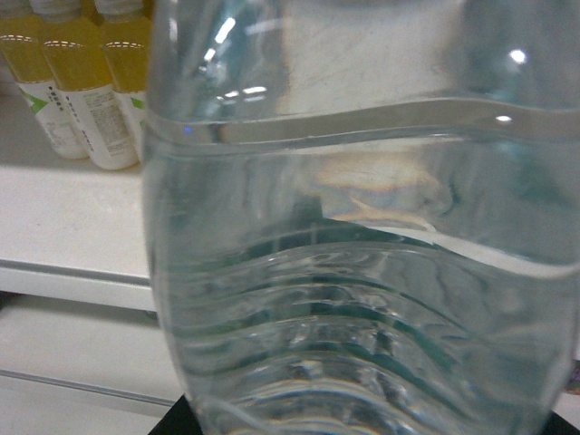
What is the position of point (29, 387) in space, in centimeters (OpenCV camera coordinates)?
(-41.6, 25.1, 56.1)

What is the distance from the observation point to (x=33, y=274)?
0.331 m

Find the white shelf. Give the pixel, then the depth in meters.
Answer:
(63, 227), 0.366 meters

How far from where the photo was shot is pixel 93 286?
1.063ft

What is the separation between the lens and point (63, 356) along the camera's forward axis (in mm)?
578

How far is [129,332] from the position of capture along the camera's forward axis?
1.987ft

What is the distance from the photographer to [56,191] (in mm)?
412

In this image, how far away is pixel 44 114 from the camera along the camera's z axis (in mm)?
405

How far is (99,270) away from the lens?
32.2 cm

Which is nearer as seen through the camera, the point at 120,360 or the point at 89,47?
the point at 89,47

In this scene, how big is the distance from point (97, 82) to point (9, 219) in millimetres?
173

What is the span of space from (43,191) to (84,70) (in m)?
0.152

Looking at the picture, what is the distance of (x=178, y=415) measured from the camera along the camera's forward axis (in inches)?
2.46

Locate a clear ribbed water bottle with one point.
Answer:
(362,273)

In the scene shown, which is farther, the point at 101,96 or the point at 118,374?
the point at 118,374

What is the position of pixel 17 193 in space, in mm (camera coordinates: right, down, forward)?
(-320, -38, 413)

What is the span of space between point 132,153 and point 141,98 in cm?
9.1

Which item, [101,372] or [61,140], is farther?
[101,372]

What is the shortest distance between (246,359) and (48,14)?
0.406 m
